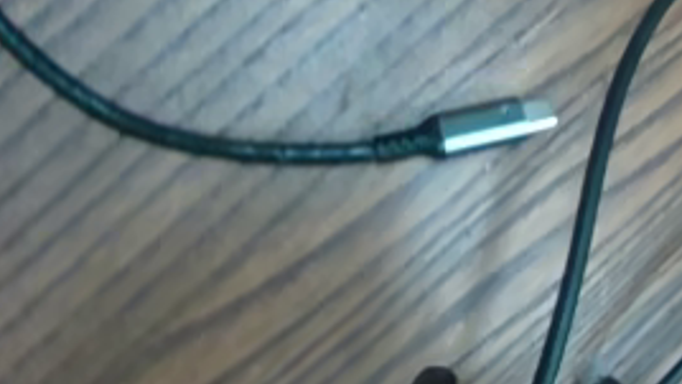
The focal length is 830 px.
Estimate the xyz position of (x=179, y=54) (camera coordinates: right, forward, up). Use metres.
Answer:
(-0.035, 0.195, 0.031)

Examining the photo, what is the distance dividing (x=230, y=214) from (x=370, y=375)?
0.048 metres

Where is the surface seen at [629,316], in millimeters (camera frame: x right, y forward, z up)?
(71, 199, -32)

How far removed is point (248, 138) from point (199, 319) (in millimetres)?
41

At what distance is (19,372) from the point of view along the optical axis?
0.194 metres

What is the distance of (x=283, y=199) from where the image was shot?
0.196 m

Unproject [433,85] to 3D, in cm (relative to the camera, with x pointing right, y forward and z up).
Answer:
(2.2, 19.7, 2.6)

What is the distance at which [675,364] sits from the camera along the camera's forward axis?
182 mm

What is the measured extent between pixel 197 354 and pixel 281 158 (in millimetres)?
46

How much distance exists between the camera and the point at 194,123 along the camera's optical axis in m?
0.195

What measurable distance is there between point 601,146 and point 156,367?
0.109 meters

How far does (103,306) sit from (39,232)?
0.067 ft

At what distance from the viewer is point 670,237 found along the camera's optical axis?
0.655 feet

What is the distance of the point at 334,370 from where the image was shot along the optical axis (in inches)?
7.74

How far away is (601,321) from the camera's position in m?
0.199

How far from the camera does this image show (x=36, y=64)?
19.1 cm

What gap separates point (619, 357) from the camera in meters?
0.199

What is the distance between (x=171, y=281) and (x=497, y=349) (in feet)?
0.247
